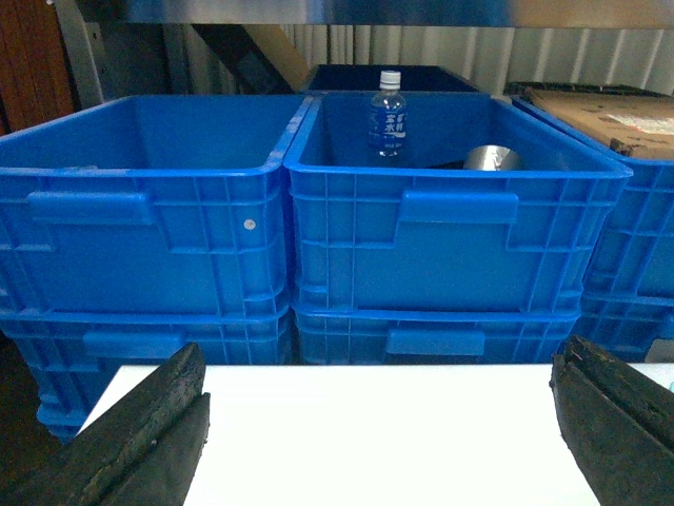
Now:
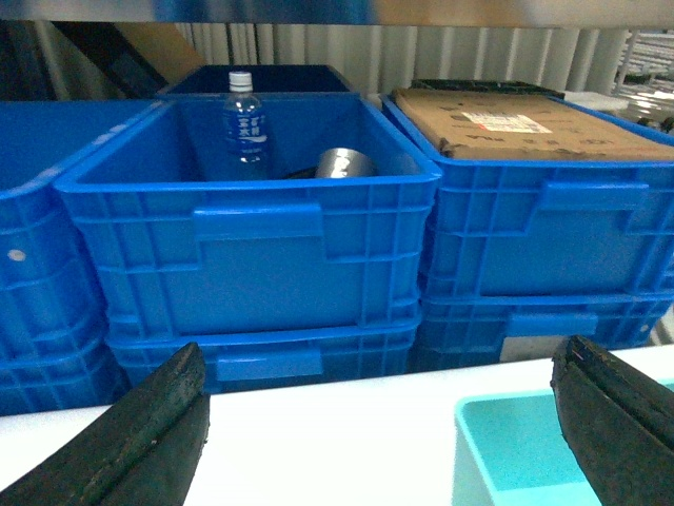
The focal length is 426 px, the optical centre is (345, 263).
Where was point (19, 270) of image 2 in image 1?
[248, 237]
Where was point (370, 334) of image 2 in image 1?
[531, 322]
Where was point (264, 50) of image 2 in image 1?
[361, 51]
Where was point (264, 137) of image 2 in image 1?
[404, 133]
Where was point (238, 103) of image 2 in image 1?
[385, 100]
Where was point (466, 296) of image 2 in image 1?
[623, 294]
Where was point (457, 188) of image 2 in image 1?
[634, 186]
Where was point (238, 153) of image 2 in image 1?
[379, 147]
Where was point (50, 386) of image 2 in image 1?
[247, 342]
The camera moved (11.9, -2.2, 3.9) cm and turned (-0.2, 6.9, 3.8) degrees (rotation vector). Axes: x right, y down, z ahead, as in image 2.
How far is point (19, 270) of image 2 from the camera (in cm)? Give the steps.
In image 1: (248, 237)
Lens distortion: small
Without the rotation = (248, 237) rotated by (0.2, -6.9, -3.8) degrees = (191, 243)
Shift in x = 191 - 19 = 172 px
Pixels from centre = 191 - 345 = -154 px
Depth = (focal length * move right - pixels from centre * move ahead) / shift = (426 * 11.9 - (-154) * 3.9) / 172 = (5069.4 - (-600.6)) / 172 = 5670 / 172 = 33.0 cm
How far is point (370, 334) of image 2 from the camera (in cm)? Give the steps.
In image 1: (531, 322)
Lens distortion: small
Without the rotation = (531, 322) rotated by (0.2, -6.9, -3.8) degrees = (476, 308)
Shift in x = 476 - 370 = 106 px
Pixels from centre = 476 - 345 = 131 px
Depth = (focal length * move right - pixels from centre * move ahead) / shift = (426 * 11.9 - 131 * 3.9) / 106 = (5069.4 - 510.9) / 106 = 4558.5 / 106 = 43.0 cm
